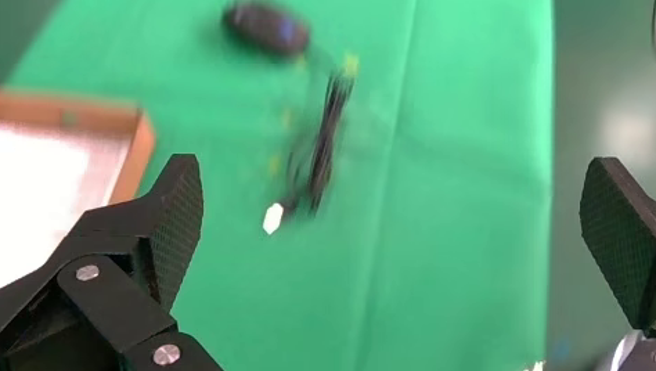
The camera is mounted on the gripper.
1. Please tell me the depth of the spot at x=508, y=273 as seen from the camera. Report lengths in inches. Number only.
20.7
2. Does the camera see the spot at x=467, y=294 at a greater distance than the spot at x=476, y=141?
no
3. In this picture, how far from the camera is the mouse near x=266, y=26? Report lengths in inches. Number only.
25.8
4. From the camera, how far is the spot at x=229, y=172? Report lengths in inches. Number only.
23.2
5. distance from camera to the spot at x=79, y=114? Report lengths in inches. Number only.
22.7
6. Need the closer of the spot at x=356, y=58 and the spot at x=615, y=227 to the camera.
spot at x=615, y=227
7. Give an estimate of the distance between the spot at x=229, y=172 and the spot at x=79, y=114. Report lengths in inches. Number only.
5.9
